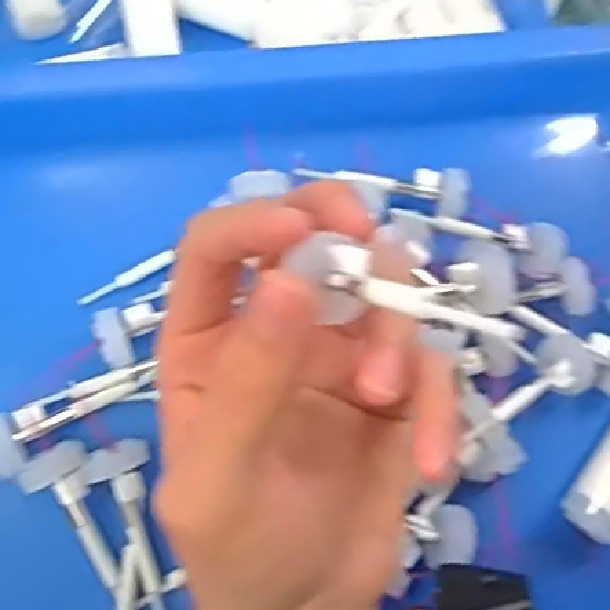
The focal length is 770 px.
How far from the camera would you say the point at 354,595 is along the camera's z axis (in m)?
0.218

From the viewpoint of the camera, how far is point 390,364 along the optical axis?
196 mm

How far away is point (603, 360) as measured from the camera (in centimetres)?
27.2

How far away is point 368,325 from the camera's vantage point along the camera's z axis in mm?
197

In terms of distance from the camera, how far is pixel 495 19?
0.320 m

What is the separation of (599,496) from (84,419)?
0.177 m

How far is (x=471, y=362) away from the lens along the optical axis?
0.274m

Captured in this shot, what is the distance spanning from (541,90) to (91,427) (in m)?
0.203

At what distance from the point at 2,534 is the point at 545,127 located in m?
0.255

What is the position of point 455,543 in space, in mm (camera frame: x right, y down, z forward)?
(50, 77, 265)

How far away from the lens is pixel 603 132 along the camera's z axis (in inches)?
10.93

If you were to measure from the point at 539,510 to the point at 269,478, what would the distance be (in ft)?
0.406

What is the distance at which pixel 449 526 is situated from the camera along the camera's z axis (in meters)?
0.267

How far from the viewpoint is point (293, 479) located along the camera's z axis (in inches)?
7.85

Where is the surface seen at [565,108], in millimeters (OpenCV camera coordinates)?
(100, -75, 281)

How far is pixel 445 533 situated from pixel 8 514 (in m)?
0.165

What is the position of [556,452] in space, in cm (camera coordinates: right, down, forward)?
(9.0, 5.2, 27.7)

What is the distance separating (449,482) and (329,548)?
0.265 feet
